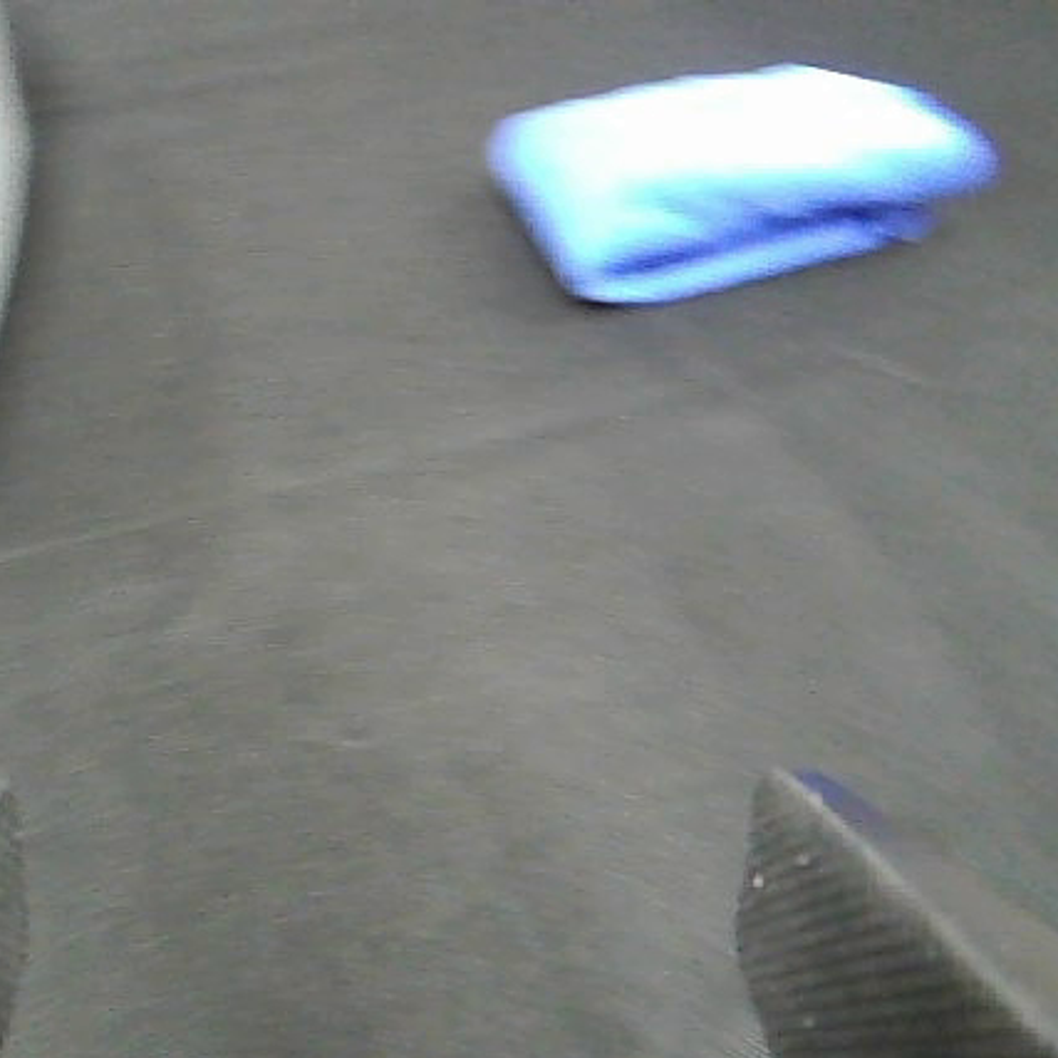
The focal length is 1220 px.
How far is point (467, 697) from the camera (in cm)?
41.4
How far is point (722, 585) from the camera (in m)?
0.443
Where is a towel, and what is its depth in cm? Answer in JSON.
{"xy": [680, 187], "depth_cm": 51.7}
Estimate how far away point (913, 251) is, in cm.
56.1
